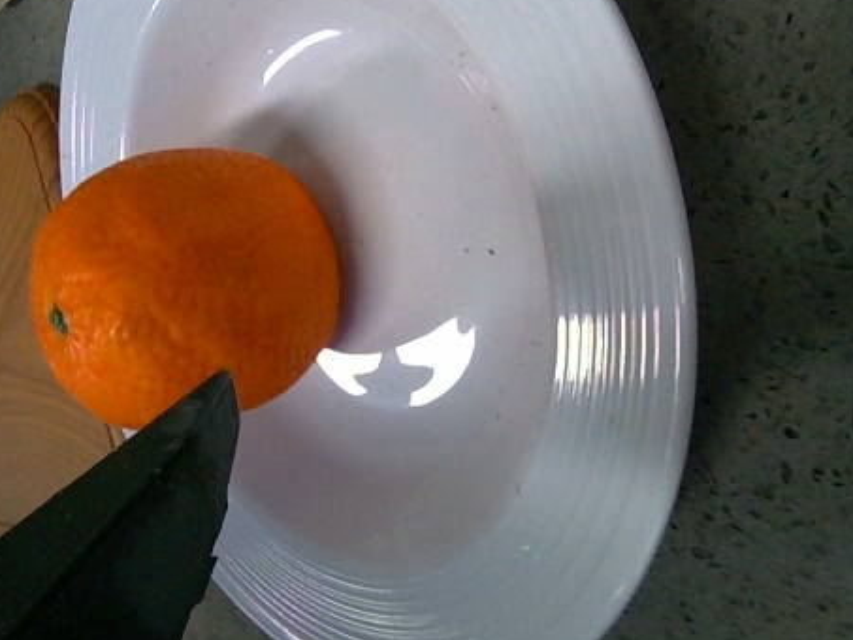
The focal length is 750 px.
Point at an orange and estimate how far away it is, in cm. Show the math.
Location: (187, 264)
Endpoints: (33, 308), (336, 258)
Size in the image = √((336 − 33)² + (308 − 258)²) = 307 px
True size ≈ 7.2 cm
Distance from the camera = focal length × true size ÷ size in the image = 750 × 7.2 ÷ 307 = 17.6 cm
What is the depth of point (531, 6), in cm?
12.6
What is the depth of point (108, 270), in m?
0.161
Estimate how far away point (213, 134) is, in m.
0.225
